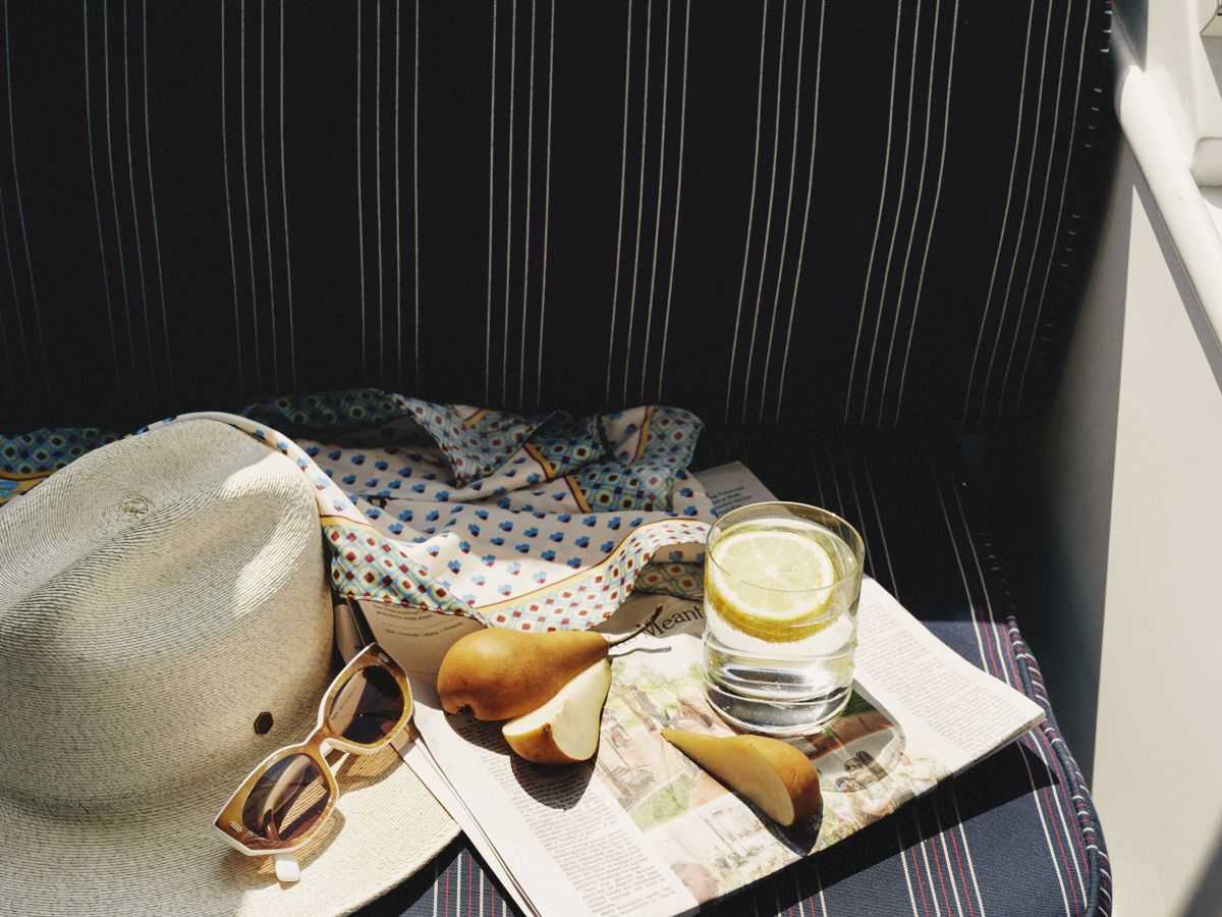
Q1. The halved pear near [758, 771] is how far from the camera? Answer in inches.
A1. Around 32.5 in

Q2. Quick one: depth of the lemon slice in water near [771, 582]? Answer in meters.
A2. Around 0.846 m

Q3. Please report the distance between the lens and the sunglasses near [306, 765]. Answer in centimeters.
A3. Around 83.1 cm

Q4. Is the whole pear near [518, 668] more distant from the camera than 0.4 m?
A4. Yes

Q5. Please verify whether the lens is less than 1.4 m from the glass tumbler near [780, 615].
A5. Yes

